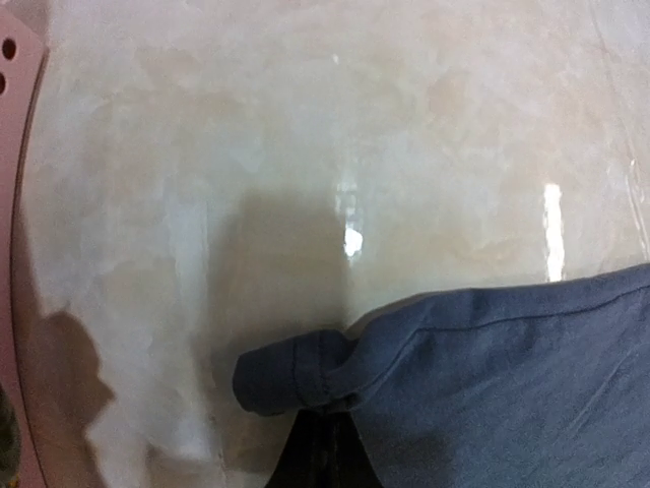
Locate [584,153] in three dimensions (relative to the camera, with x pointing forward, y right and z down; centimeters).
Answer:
(10.2, 9.9, -3.2)

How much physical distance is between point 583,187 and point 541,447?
0.100 metres

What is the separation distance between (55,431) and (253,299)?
0.107 m

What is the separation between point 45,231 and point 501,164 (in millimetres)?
163

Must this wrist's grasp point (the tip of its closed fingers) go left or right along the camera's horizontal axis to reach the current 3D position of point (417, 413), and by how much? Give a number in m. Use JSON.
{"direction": "right", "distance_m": 0.030}

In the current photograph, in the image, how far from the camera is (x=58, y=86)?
102 mm

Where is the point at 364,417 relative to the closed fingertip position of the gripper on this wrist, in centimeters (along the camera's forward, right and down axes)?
(0.5, 1.3, 0.3)

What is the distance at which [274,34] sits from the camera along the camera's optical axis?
10.4 cm

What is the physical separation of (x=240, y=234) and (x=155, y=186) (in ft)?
0.107

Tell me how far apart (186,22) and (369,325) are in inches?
4.86

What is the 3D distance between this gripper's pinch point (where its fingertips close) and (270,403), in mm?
16

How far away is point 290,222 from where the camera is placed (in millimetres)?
101

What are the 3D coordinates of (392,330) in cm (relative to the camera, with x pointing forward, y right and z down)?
(9.9, 2.1, 2.7)

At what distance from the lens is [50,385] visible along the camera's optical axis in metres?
0.097

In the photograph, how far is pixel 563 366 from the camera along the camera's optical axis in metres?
0.099

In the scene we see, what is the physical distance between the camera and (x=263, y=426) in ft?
0.318

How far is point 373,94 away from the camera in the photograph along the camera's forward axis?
10.3 cm

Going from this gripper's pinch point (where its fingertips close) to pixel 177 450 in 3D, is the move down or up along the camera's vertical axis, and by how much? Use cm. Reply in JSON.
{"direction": "down", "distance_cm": 2.0}

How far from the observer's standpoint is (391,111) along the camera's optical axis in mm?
102

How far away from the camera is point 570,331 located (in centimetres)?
10.0

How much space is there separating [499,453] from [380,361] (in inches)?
2.49

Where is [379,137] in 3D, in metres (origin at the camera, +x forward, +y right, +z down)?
(0.102, 0.017, -0.031)
